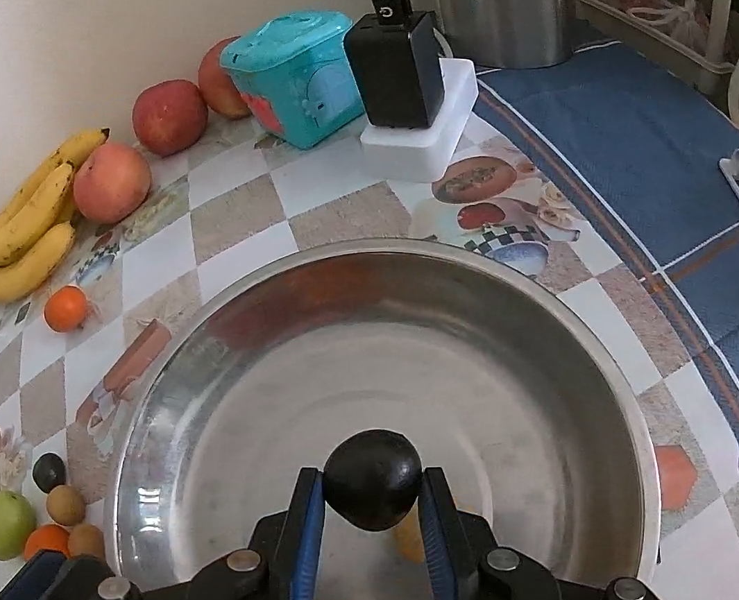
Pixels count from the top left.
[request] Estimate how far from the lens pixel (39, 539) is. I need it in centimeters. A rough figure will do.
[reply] It's 16 cm away.
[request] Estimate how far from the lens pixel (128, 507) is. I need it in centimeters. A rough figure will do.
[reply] It's 16 cm away.
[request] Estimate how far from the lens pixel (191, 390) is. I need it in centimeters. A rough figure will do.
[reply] It's 20 cm away.
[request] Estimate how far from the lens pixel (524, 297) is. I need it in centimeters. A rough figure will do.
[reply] It's 17 cm away.
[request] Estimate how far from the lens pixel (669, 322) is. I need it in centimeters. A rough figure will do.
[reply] It's 17 cm away.
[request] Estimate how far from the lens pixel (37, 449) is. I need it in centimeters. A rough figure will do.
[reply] It's 23 cm away.
